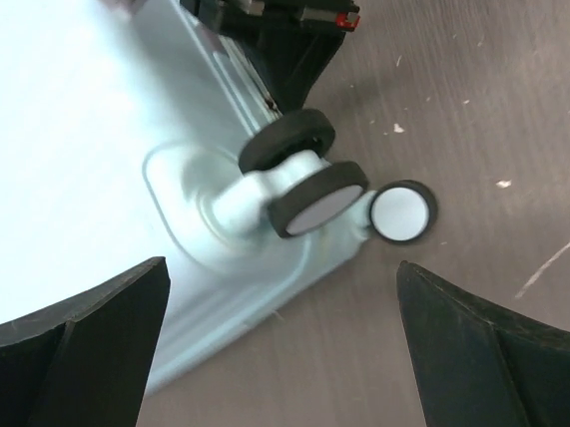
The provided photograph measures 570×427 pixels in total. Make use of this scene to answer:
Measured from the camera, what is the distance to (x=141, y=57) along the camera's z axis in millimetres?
238

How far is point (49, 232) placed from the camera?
0.251 metres

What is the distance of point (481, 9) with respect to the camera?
34.1 centimetres

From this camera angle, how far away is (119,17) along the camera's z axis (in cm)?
24.4

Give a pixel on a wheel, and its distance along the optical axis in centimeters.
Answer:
(318, 202), 18.9 centimeters

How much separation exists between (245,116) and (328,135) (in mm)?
99

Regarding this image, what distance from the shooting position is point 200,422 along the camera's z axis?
1.674 ft

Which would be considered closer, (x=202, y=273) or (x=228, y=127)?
(x=202, y=273)

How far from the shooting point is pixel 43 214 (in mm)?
255

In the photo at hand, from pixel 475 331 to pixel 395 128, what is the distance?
1.046 feet

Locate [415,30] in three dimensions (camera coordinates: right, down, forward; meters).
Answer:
(0.124, -0.173, 0.370)

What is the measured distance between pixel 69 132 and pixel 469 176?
1.030ft

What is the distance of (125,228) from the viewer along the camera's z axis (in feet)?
0.692

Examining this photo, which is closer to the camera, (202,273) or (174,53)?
(202,273)

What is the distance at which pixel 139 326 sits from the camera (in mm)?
118

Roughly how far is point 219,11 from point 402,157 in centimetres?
22.7

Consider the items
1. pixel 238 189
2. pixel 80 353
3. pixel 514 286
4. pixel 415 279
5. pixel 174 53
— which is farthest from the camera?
pixel 514 286

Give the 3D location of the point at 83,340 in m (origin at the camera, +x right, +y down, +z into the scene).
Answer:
(-0.045, 0.028, 0.086)
